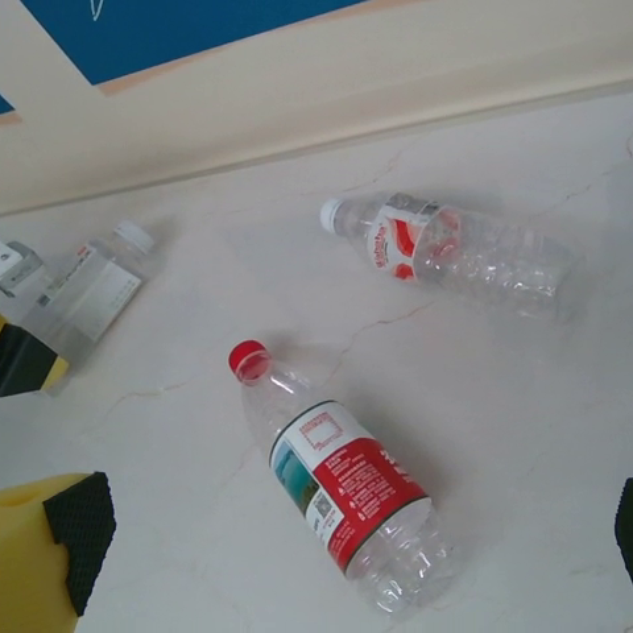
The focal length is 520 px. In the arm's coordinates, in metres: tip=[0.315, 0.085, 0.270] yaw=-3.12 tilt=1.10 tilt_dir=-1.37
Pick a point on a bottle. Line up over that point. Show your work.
Bottle: pixel (373, 517)
Spot straight below the gripper: (508, 615)
Gap right in the picture ≈ -0.061 m
Gap up in the picture ≈ 0.046 m
Picture right, in the arm's axes = (cos(yaw), sin(yaw)) = (cos(-3.12), sin(-3.12)) = (-1.000, -0.022)
Picture up, in the arm's axes = (-sin(yaw), cos(yaw)) = (0.022, -1.000)
Move = gap right × picture right + gap up × picture up = -0.061 × (-1.000, -0.022) + 0.046 × (0.022, -1.000) = (0.062, -0.045) m
New position = tip + move = (0.315, 0.085) + (0.062, -0.045) = (0.377, 0.040) m
Length of the move = √(0.062² + (-0.045)²) = 0.077 m
Lined up before the move (within 0.02 m)? 0.077 ≥ 0.02, so no
